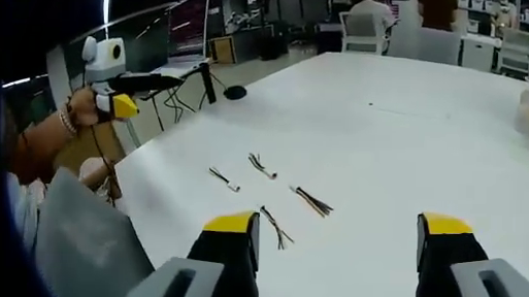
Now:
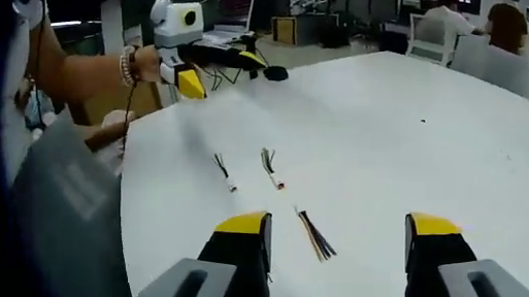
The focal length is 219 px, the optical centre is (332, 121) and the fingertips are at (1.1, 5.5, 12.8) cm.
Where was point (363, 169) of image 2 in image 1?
[334, 150]
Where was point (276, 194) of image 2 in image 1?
[272, 183]
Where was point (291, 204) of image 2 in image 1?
[287, 186]
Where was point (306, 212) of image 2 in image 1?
[300, 187]
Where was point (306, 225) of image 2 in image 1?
[304, 196]
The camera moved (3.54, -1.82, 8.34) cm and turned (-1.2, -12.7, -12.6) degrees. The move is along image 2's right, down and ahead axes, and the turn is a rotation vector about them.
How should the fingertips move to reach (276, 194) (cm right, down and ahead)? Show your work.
Same point in image 1: (272, 183)
Lens distortion: small
Corrected for the turn = (272, 183) rotated by (1.2, 12.7, 12.6) degrees = (311, 167)
Disparity in x = 311 − 276 = 35 px
Pixels from centre = 311 − 332 = -21 px
Depth = (focal length × move right − pixels from centre × move ahead) ÷ disparity = (219 × 3.54 − (-21) × 8.34) ÷ 35 = (775.26 − (-175.14)) ÷ 35 = 950.4 ÷ 35 = 27.2 cm
Right of the camera ≈ -7.4 cm
Down from the camera ≈ 9.6 cm
From the fingertips = (right, down, depth) − fingertips = (-7.4, 9.6, 27.2) − (1.1, 5.5, 12.8) = (-8.5, 4.1, 14.4) cm
Between the fingers? no
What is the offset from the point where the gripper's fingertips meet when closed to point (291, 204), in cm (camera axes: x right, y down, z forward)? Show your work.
Same point in image 1: (287, 186)
Lens distortion: small
Corrected for the turn = (287, 186) rotated by (1.2, 12.7, 12.6) degrees = (324, 174)
Disparity in x = 324 − 291 = 33 px
Pixels from centre = 324 − 332 = -8 px
Depth = (focal length × move right − pixels from centre × move ahead) ÷ disparity = (219 × 3.54 − (-8) × 8.34) ÷ 33 = (775.26 − (-66.72)) ÷ 33 = 841.98 ÷ 33 = 25.5 cm
Right of the camera ≈ -5.2 cm
Down from the camera ≈ 10.3 cm
From the fingertips = (right, down, depth) − fingertips = (-5.2, 10.3, 25.5) − (1.1, 5.5, 12.8) = (-6.3, 4.8, 12.7) cm
Between the fingers? no
